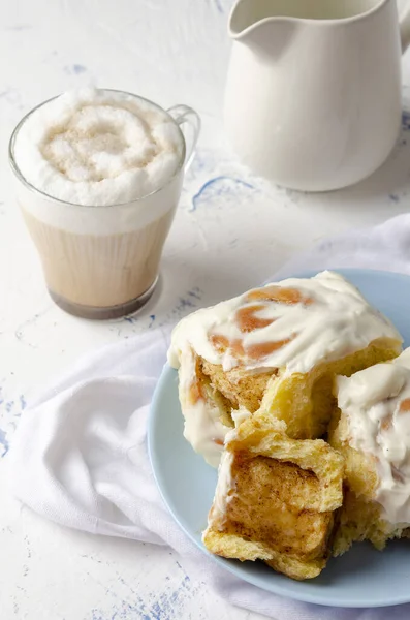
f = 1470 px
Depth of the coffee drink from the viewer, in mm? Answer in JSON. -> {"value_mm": 676}
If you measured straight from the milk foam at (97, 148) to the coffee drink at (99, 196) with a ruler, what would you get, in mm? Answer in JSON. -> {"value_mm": 31}
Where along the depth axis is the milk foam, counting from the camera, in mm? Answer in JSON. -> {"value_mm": 695}
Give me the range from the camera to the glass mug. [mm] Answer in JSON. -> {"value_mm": 693}
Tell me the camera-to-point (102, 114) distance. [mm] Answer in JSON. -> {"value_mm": 710}
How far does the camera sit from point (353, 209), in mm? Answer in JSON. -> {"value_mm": 788}
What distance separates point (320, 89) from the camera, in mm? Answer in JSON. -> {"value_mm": 729}
